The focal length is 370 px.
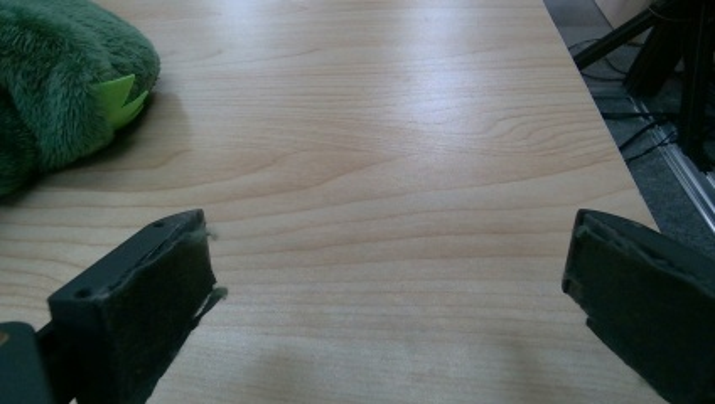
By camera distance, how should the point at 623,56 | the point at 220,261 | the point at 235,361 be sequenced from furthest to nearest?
the point at 623,56, the point at 220,261, the point at 235,361

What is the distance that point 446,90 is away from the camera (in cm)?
19.7

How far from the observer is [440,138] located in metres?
0.172

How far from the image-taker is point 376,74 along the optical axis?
21.2 centimetres

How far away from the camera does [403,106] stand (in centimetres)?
19.0

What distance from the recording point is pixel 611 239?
0.073m

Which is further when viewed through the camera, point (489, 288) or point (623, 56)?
point (623, 56)

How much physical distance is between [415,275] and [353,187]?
0.156 ft

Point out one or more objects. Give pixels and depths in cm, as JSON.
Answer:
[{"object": "toy", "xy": [59, 83], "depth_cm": 15.1}]

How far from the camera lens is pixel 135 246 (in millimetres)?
69

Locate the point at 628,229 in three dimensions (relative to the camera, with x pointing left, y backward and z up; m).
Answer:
(-0.055, -0.073, -0.006)

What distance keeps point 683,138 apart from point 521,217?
1304 mm

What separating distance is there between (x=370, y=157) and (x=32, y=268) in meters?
0.142

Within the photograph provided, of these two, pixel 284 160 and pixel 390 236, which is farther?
pixel 284 160

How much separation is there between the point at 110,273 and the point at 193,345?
67 millimetres

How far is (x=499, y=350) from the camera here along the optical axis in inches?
4.37

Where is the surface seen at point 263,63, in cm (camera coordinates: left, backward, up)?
(5.8, -22.9, 8.7)

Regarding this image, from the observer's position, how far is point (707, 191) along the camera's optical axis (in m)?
1.016
